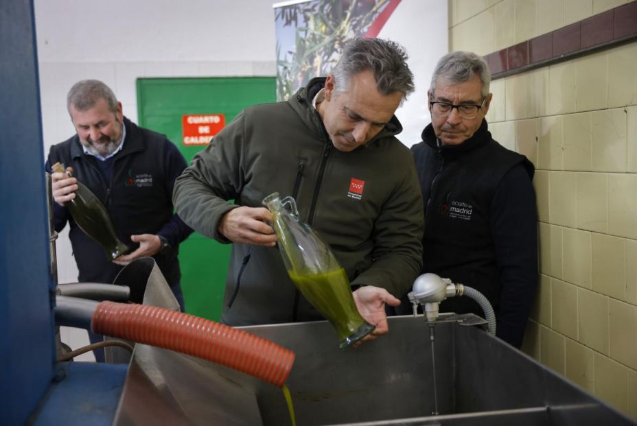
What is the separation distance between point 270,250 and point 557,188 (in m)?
0.94

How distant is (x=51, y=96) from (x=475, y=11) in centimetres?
298

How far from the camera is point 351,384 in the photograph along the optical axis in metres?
1.35

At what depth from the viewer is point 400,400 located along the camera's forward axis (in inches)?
53.2

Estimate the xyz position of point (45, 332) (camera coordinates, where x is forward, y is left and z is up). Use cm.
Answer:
(84, 39, -17)

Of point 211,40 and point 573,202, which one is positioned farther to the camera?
point 211,40

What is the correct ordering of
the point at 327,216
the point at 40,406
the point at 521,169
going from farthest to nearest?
the point at 521,169
the point at 327,216
the point at 40,406

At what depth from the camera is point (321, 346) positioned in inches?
52.6

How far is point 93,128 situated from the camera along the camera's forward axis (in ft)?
7.49

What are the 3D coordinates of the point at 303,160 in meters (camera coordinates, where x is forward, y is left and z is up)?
(1.52, 0.04, 0.14)

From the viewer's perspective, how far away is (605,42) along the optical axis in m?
1.53

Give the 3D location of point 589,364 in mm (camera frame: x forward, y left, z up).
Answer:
(1705, -792, -442)

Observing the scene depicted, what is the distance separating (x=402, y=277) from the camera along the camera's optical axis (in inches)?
56.4

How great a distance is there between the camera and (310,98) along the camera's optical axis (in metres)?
1.58

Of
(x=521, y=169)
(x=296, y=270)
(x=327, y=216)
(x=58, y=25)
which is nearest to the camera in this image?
(x=296, y=270)

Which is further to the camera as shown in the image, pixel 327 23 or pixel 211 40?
pixel 211 40

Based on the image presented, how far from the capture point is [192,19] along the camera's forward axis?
13.5 feet

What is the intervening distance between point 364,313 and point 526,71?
44.8 inches

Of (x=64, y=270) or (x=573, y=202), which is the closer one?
(x=573, y=202)

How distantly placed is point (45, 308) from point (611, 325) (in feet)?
4.67

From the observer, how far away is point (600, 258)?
5.35 ft

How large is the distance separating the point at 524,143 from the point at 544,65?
0.28 m

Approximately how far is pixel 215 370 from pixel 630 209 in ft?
3.62
